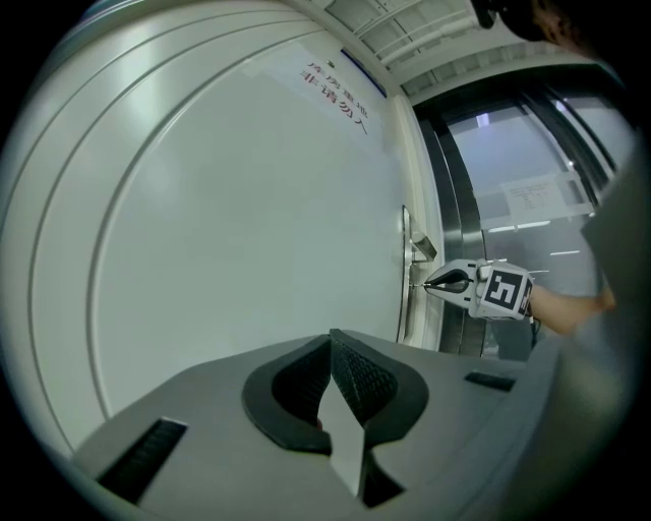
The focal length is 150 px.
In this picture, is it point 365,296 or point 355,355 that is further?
point 365,296

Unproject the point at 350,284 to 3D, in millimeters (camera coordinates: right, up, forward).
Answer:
(31, -34, 207)

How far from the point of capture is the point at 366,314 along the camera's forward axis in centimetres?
22.7

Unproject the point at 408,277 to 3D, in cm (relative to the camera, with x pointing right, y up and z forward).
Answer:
(18.4, -4.1, 32.6)

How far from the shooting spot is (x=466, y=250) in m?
0.591

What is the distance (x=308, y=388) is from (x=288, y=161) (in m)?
0.207

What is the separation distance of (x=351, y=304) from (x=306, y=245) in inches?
4.09

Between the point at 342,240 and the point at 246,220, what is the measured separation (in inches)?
4.73

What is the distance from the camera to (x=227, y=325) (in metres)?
0.106

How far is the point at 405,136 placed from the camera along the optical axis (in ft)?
1.634

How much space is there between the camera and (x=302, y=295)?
15.6cm

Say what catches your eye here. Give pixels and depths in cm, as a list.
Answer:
- thin key [416, 286]: 35.2 cm

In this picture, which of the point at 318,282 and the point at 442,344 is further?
the point at 442,344

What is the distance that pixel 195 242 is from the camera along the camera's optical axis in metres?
0.096

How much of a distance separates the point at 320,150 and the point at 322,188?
0.207 feet

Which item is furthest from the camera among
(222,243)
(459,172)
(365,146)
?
(459,172)

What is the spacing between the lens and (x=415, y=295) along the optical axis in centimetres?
34.7

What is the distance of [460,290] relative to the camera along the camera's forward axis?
23.9cm
